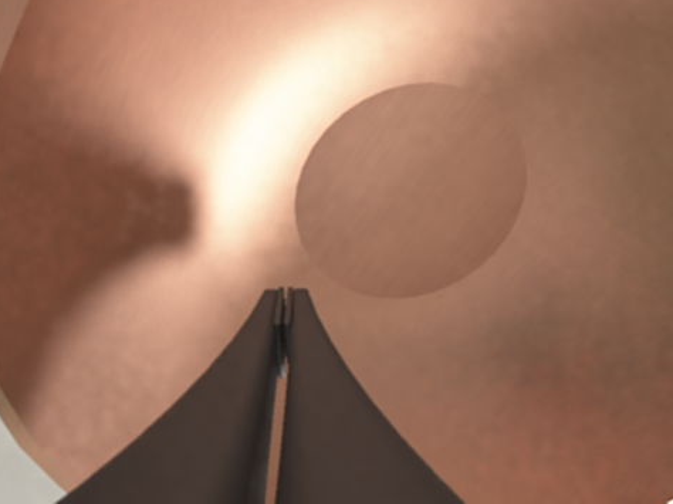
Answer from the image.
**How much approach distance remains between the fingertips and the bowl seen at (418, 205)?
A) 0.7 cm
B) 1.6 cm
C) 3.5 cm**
C

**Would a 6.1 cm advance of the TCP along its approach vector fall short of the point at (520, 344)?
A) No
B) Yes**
A

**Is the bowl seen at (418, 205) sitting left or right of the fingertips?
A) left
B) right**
B

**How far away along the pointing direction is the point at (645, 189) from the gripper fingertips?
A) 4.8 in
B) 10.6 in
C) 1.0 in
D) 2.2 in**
C

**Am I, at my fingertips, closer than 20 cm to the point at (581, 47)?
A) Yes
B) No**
A

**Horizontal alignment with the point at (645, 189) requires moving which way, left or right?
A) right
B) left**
A

